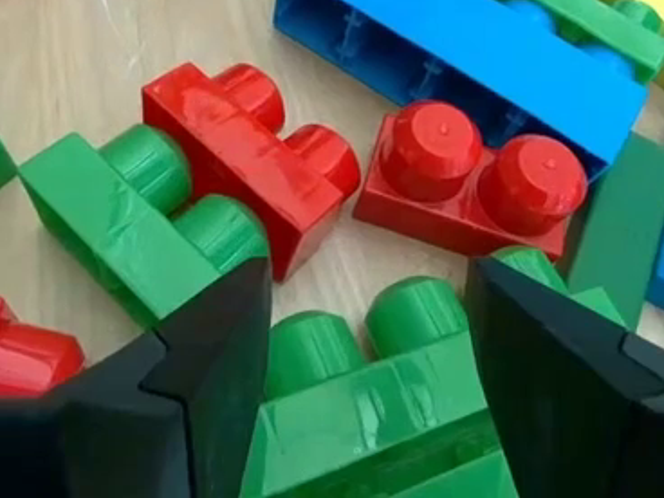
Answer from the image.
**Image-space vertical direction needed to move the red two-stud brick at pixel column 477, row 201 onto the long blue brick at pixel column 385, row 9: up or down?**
up

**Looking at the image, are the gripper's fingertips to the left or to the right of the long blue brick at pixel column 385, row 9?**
left

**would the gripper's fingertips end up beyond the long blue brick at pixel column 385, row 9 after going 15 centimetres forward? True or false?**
true

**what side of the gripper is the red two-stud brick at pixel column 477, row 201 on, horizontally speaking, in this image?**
right

